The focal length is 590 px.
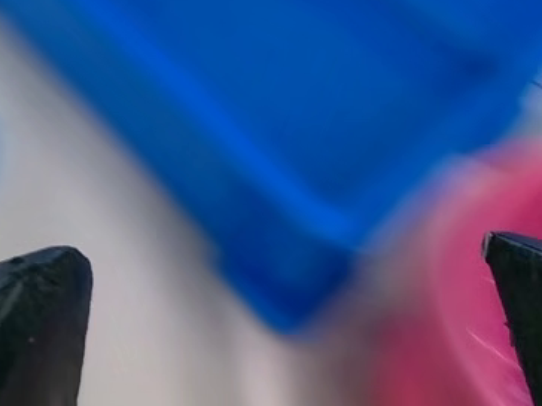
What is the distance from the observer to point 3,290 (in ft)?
0.22

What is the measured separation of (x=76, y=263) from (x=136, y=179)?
144 millimetres

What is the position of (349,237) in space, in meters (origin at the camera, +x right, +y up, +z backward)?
(0.021, -0.009, -0.157)

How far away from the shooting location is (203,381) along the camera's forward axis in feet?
0.66

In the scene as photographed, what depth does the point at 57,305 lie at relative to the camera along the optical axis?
0.260 feet

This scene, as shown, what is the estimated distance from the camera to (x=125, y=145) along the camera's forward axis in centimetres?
23.2

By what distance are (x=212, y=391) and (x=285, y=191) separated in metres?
0.08

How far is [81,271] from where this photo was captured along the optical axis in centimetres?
9.3

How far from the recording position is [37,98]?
0.25m

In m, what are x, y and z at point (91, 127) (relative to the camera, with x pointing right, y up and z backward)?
(-0.075, 0.032, -0.242)

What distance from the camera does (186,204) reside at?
8.59 inches

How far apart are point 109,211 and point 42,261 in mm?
148

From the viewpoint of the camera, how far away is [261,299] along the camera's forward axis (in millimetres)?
211

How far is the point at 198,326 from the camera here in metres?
0.21

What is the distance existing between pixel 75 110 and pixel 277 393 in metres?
0.14

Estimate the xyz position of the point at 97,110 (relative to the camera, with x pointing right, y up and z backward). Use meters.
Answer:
(-0.070, 0.037, -0.235)
